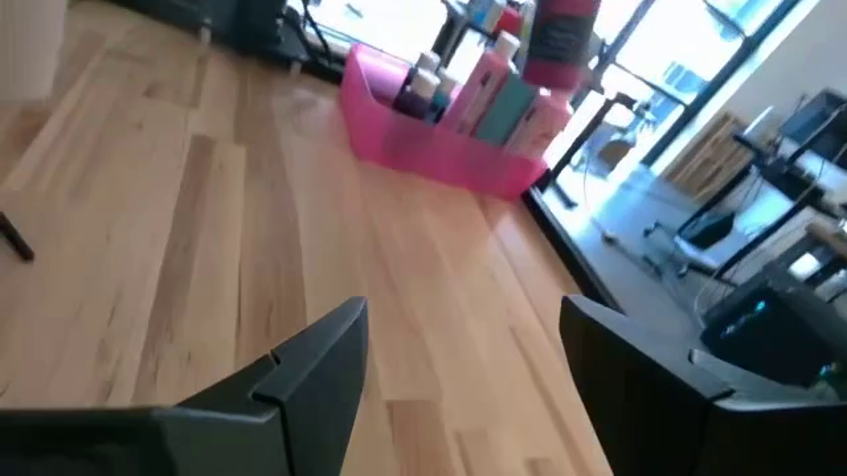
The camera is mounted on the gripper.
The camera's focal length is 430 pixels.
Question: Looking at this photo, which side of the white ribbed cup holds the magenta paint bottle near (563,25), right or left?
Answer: right

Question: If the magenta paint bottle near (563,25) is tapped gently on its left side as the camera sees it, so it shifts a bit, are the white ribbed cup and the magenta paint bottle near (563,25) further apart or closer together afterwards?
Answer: further apart

